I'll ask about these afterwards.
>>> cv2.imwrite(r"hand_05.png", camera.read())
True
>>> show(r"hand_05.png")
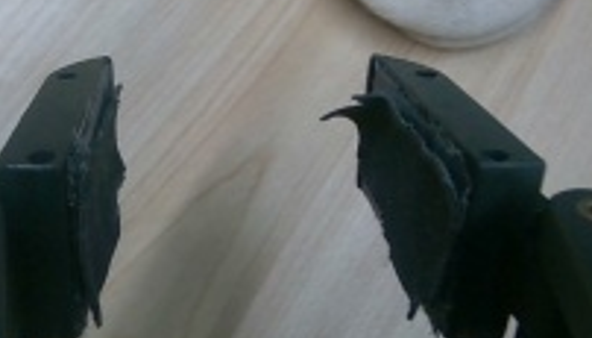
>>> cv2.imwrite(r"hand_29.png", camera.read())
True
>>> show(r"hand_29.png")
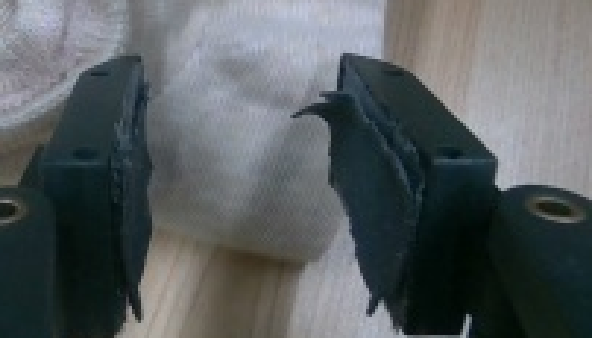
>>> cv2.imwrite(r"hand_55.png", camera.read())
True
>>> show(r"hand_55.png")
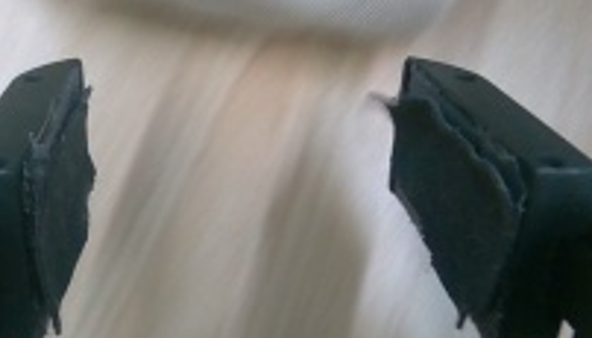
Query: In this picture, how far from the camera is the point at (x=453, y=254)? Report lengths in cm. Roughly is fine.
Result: The camera is 9 cm from the point at (x=453, y=254).
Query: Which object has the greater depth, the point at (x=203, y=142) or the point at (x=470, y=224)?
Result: The point at (x=203, y=142) is further.
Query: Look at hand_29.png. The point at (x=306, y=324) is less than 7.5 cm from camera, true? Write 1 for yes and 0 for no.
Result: 0
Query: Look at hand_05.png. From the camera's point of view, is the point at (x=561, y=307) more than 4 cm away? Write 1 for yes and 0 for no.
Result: 1
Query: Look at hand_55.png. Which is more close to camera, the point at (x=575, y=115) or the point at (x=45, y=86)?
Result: That would be the point at (x=45, y=86).
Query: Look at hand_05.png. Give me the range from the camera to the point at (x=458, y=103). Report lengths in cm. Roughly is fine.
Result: I'd estimate 9 cm.
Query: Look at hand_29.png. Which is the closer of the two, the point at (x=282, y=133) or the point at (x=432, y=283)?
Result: The point at (x=432, y=283) is nearer.
